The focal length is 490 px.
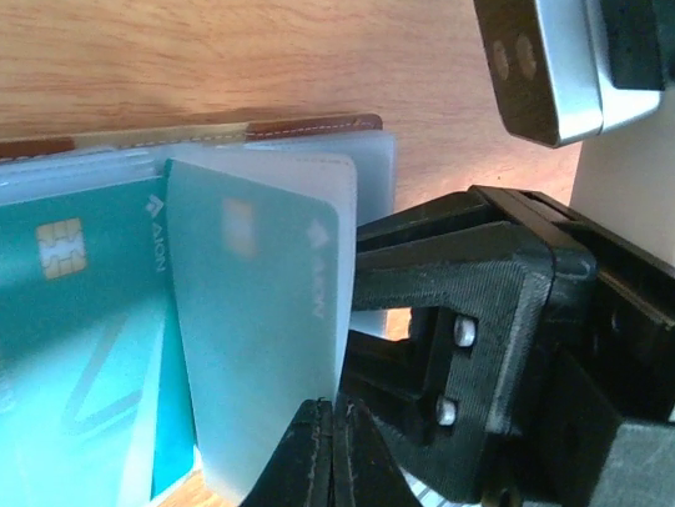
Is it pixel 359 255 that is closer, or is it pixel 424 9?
pixel 359 255

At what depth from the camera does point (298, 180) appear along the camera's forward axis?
0.316 feet

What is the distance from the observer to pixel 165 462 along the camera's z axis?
13.6 centimetres

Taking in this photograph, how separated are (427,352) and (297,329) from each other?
0.163 feet

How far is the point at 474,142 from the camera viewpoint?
0.232 meters

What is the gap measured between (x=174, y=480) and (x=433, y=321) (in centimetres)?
8.7

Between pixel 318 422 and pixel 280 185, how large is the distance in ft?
0.148

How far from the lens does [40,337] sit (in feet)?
0.331

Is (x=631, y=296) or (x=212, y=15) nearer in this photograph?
(x=631, y=296)

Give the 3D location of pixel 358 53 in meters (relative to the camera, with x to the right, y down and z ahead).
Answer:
(0.007, -0.064, 0.157)

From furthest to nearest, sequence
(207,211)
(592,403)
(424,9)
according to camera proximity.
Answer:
(424,9), (207,211), (592,403)

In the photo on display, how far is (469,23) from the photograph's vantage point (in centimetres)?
20.1

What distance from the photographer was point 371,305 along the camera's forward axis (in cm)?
10.9

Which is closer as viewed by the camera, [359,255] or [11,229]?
[11,229]

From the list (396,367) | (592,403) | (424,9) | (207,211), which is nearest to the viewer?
(592,403)

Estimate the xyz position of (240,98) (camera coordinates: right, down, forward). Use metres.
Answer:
(-0.026, -0.041, 0.128)

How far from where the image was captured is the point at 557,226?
11.8 centimetres

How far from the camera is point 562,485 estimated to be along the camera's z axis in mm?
96

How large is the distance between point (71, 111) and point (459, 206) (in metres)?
0.095

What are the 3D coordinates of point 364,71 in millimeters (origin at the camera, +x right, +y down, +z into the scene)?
(9, -60, 161)

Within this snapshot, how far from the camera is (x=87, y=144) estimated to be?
0.102 meters

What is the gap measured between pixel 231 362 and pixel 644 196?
0.337 feet

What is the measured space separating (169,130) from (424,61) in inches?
4.33
